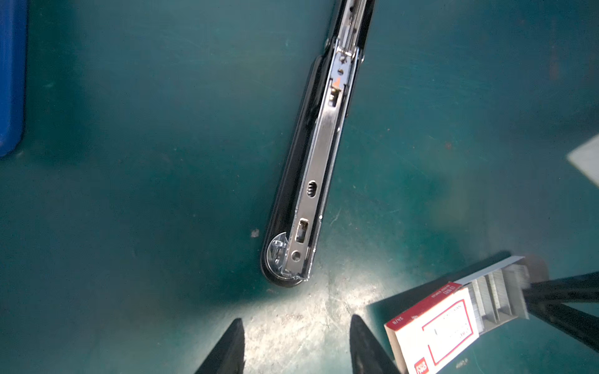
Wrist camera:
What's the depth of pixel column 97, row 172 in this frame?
12.8 cm

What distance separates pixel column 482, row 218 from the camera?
17.4 cm

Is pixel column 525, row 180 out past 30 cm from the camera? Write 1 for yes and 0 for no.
0

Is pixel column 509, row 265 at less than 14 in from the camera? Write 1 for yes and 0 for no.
1

